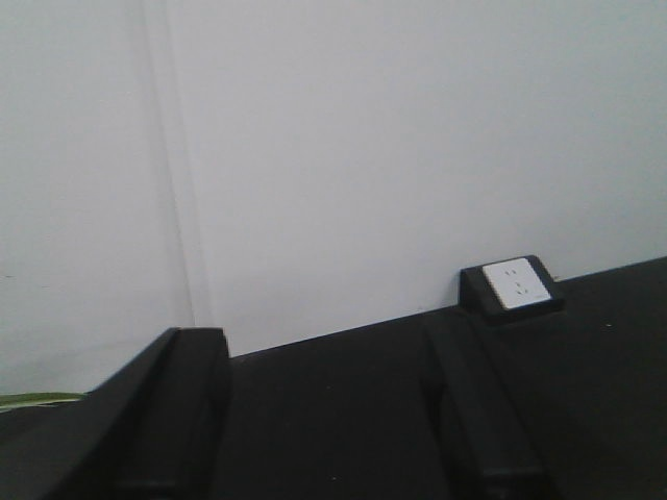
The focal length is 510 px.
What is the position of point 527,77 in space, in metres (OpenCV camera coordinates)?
(0.320, -0.234, 0.808)

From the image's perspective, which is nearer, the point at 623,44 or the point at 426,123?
the point at 426,123

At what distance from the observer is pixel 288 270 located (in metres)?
0.784

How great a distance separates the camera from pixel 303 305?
81.2 centimetres

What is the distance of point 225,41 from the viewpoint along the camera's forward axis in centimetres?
65.7

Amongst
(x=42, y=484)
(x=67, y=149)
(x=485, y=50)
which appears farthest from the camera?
(x=485, y=50)

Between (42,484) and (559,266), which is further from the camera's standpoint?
(559,266)

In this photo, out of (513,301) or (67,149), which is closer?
(67,149)

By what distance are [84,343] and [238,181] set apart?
311 millimetres

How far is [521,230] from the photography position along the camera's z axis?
0.901m

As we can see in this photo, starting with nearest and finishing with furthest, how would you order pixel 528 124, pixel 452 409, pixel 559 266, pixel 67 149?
pixel 452 409 < pixel 67 149 < pixel 528 124 < pixel 559 266

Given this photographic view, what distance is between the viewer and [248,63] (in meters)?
0.674

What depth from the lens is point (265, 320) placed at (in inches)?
31.44

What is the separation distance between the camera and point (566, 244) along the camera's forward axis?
94.3cm

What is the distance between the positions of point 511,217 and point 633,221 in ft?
0.904

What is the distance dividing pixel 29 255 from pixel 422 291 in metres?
0.590

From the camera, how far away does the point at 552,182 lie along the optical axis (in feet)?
2.911

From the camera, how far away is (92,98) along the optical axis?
0.630 metres

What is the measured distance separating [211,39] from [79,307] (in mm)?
400

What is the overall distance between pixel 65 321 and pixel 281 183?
0.350 metres

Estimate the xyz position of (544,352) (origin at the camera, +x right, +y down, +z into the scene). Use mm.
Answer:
(324, 184, 756)

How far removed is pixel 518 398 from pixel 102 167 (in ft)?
2.161

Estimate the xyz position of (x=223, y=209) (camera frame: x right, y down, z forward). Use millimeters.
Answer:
(-140, -24, 724)
